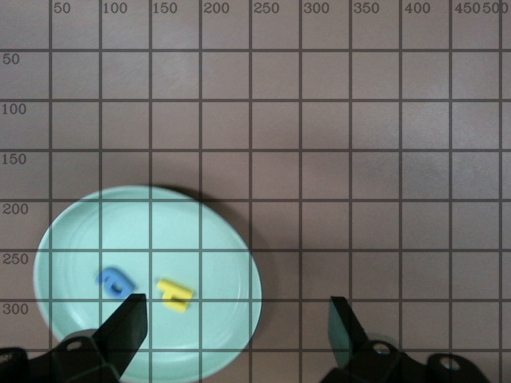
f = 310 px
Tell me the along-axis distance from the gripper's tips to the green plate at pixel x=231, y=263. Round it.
0.12 meters or so.
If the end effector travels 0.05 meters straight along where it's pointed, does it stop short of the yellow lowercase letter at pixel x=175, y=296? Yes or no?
yes
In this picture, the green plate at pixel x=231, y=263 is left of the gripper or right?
My answer: left.
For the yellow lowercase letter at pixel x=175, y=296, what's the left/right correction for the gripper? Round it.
Best guess: 0.07 meters to the left.
